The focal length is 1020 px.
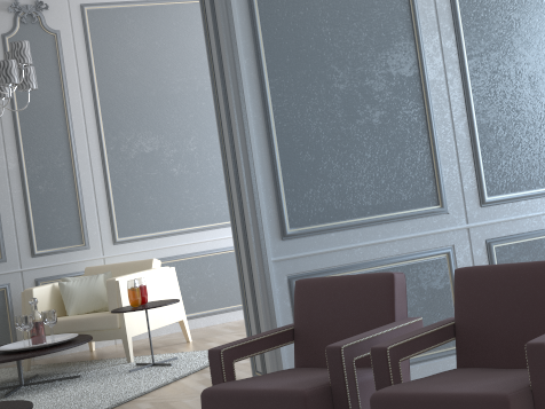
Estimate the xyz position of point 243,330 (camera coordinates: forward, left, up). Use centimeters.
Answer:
(748, 20, -91)

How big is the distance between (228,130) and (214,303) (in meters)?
3.77

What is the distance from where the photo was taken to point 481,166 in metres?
4.76

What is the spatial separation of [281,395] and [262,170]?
5.07 ft

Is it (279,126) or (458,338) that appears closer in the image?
(458,338)

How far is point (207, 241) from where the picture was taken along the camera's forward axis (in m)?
8.10

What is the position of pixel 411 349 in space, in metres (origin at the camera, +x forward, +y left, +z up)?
(2.99, -0.41, -0.43)

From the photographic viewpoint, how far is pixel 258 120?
14.6ft

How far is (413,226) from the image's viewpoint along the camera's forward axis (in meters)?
4.65

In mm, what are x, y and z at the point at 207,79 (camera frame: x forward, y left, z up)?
(8151, 508, 995)

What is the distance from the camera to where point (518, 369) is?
295 cm

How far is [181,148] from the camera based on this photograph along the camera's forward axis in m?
8.07

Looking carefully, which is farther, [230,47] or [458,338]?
[230,47]

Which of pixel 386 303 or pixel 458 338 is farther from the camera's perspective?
pixel 386 303

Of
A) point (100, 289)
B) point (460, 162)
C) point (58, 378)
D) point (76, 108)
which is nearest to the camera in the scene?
point (460, 162)

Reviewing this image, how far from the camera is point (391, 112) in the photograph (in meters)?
4.64

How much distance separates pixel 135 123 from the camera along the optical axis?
26.1 ft

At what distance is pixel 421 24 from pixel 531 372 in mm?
2467

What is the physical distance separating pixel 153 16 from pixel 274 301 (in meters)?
4.18

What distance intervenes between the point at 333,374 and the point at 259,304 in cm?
140

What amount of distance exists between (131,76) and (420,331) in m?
5.31

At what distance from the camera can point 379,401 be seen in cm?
279

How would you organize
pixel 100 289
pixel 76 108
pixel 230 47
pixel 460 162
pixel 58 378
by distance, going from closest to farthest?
pixel 230 47 < pixel 460 162 < pixel 58 378 < pixel 100 289 < pixel 76 108
